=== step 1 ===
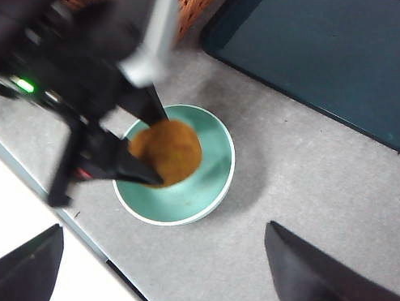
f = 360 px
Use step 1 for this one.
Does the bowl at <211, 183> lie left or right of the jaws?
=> right
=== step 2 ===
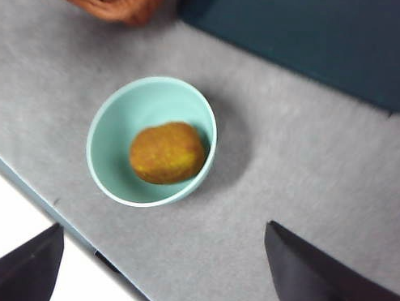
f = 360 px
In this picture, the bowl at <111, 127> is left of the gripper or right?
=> left
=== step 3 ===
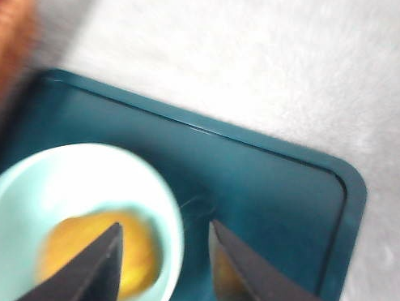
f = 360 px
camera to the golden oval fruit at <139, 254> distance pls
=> 0.215 m
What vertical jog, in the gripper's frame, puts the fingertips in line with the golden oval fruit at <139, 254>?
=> down by 0.065 m
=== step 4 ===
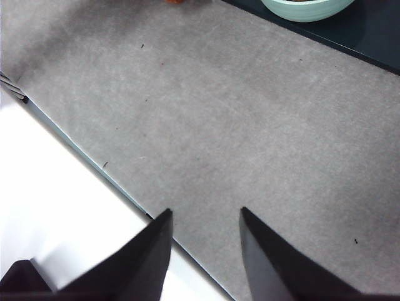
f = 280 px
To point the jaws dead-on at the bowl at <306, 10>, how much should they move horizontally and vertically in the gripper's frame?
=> right by 0.088 m and up by 0.096 m
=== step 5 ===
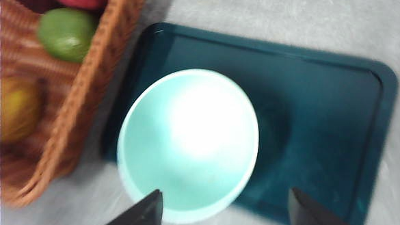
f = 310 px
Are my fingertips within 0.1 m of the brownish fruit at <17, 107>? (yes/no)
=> no
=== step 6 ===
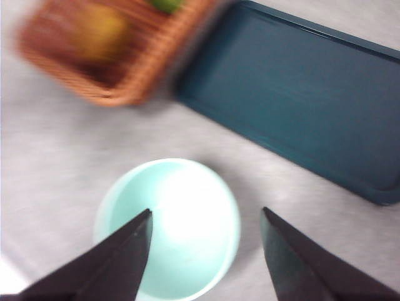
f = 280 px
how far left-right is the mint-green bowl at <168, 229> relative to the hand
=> left by 0.039 m
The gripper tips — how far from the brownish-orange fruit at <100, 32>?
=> 0.284 m
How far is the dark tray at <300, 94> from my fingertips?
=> 0.231 m
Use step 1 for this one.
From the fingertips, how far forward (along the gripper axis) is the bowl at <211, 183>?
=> 0.223 m
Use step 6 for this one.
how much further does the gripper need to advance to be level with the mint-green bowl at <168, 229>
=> 0.137 m
